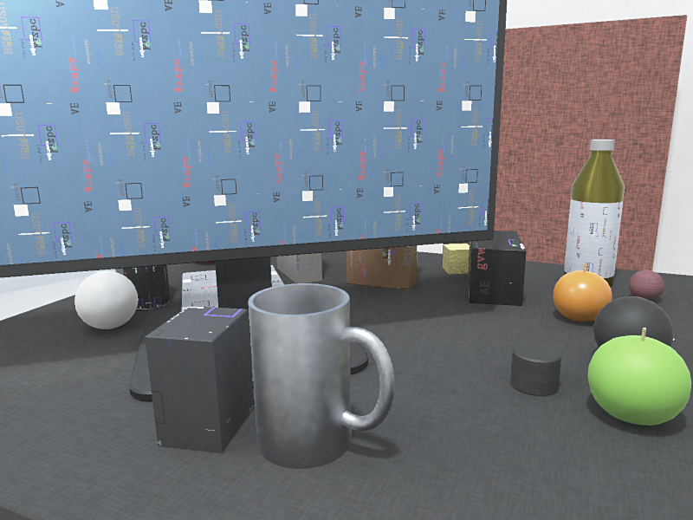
The point at [128, 238] is at a depth of 49 centimeters.
The range from the camera to the box at [497, 269] is 67 centimeters.
The cylinder at [535, 368] lies at roughly 45 centimeters from the camera.
The straight-line distance between the box at [497, 269] and the point at [128, 238] is 43 centimeters.
Along the camera's viewing axis, the bottle at [595, 214] is 71 centimeters out.
